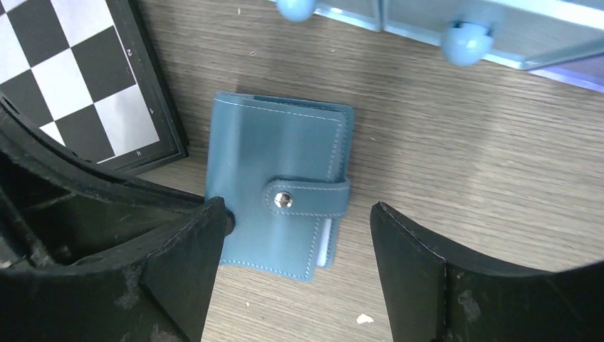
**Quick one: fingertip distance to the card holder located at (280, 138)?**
39 mm away.

